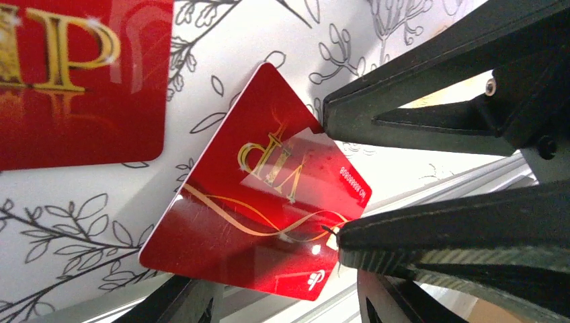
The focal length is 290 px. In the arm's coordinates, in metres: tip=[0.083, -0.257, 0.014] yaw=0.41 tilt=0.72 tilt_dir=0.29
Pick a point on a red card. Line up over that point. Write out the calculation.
Red card: pixel (273, 185)
Going straight down, the gripper lands at: (287, 262)
Gap right in the picture ≈ -0.002 m
Gap up in the picture ≈ 0.029 m
Picture right, in the arm's axes = (cos(yaw), sin(yaw)) = (cos(0.41), sin(0.41)) = (0.917, 0.399)
Picture up, in the arm's axes = (-sin(yaw), cos(yaw)) = (-0.399, 0.917)
Move = gap right · picture right + gap up · picture up = -0.002 · (0.917, 0.399) + 0.029 · (-0.399, 0.917) = (-0.013, 0.026) m
Target = tip + move = (0.083, -0.257) + (-0.013, 0.026) = (0.070, -0.231) m
Distance to move = √((-0.013)² + 0.026²) = 0.029 m
Already lined up (within 0.02 m)? 0.029 ≥ 0.02, so no
